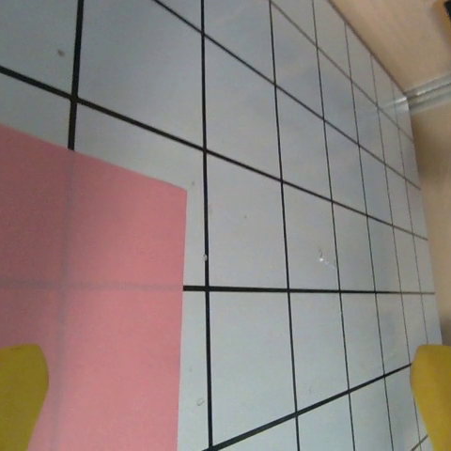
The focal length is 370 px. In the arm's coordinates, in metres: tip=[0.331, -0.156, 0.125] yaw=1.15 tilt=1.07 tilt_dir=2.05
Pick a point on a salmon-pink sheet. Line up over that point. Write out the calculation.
Salmon-pink sheet: pixel (53, 246)
Where the gripper would land: (36, 352)
Offset right in the picture ≈ 0.000 m
Offset up in the picture ≈ 0.049 m
Picture right, in the arm's axes = (cos(yaw), sin(yaw)) = (cos(1.15), sin(1.15)) = (0.408, 0.913)
Picture up, in the arm's axes = (-sin(yaw), cos(yaw)) = (-0.913, 0.408)
Move = offset right × picture right + offset up × picture up = 0.000 × (0.408, 0.913) + 0.049 × (-0.913, 0.408) = (-0.045, 0.020) m
Target = tip + move = (0.331, -0.156) + (-0.045, 0.020) = (0.286, -0.136) m
Distance to move = √((-0.045)² + 0.020²) = 0.049 m
Lined up already (within 0.02 m)? 0.049 ≥ 0.02, so no
